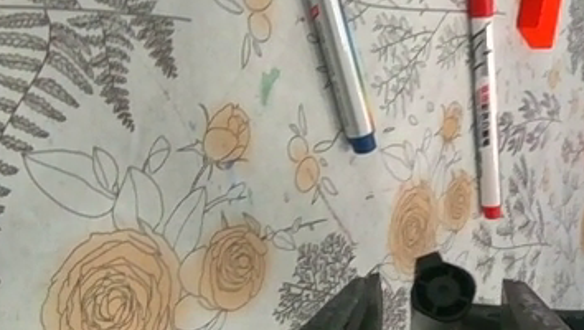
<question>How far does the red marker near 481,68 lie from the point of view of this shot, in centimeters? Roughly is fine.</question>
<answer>Approximately 33 centimeters.</answer>
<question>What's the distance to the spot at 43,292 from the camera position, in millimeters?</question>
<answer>Approximately 176 millimeters.</answer>
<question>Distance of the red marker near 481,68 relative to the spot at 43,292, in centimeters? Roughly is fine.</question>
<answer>Approximately 22 centimeters.</answer>
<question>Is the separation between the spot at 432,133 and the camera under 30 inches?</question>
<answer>Yes.</answer>
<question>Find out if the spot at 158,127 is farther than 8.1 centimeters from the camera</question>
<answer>Yes.</answer>
